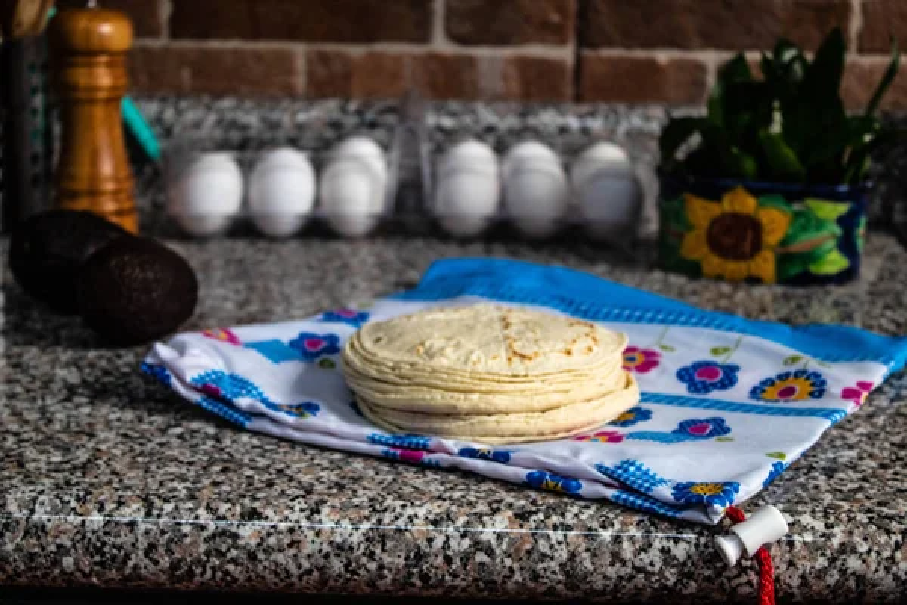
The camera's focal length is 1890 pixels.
Tell me the distance from the camera to the top tortilla.
A. 1.6 m
B. 0.6 m
C. 0.9 m
Answer: C
Next: overall length of the brick at (437, 76).
A. 0.3 m
B. 0.2 m
Answer: B
Distance of the ceramic flower pot from the lens?
A. 0.6 m
B. 1.2 m
C. 2.4 m
D. 4.8 m
Answer: B
Nearer to camera: the brick at (437, 76), or the dark avocado at (136, 291)?
A. the dark avocado
B. the brick
Answer: A
